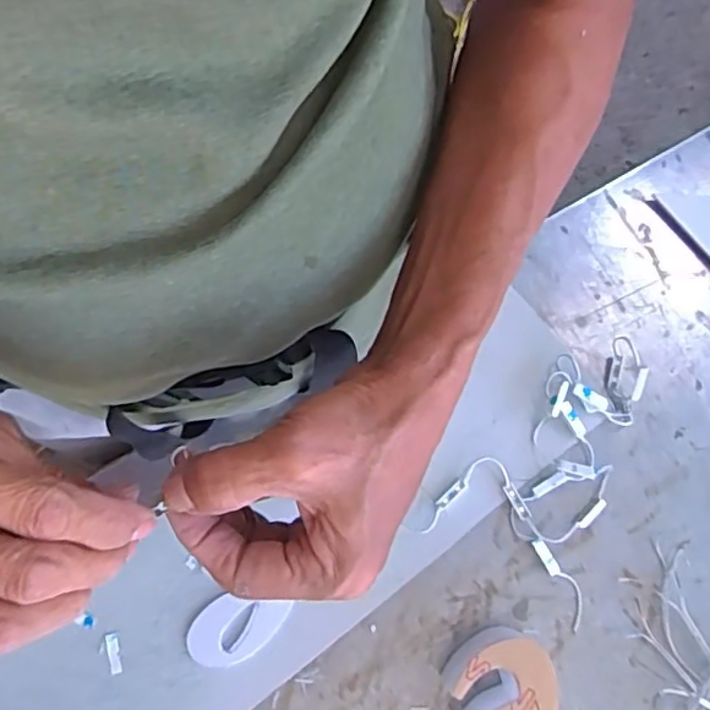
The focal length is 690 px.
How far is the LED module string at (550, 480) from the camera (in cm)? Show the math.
Edges: (625, 336), (574, 631)
True span: about 21.0 cm
Span in the image = sqrt((625 - 574)^2 + (631 - 336)^2) = 299 px
Depth = focal length * true span / span in the image = 690 * 21.0 / 299 = 48.5 cm
